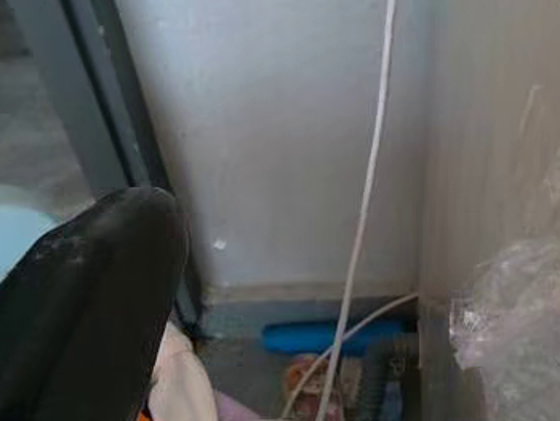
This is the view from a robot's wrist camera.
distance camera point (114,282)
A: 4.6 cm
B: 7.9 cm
B

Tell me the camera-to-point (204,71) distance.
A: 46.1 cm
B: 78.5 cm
B

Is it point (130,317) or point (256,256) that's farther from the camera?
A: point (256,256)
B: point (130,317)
A

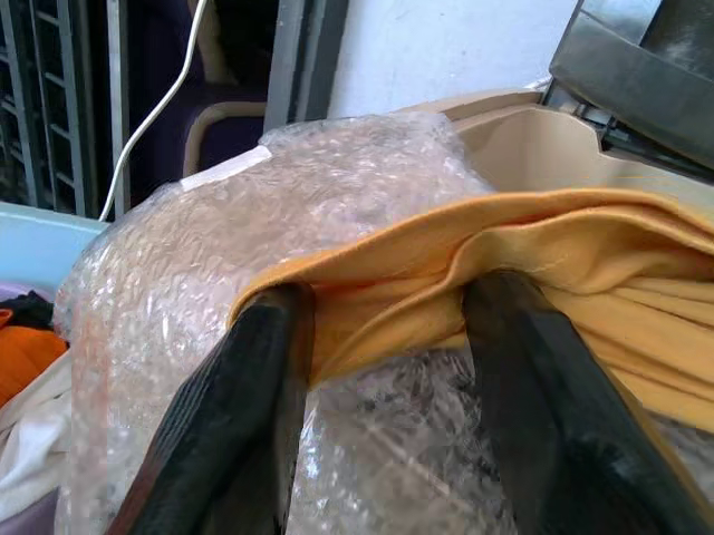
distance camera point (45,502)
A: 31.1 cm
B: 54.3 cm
A

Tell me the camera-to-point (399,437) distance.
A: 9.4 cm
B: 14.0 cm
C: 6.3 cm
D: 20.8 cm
A

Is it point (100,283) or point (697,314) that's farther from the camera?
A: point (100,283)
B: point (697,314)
A

